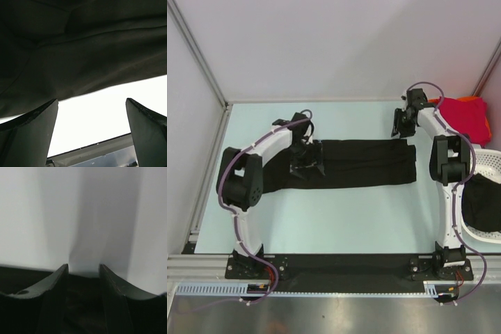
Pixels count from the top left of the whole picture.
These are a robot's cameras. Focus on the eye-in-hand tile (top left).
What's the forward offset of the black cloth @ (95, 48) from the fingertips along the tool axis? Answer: About 35 mm
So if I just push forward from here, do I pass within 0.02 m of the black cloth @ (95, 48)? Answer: Nope
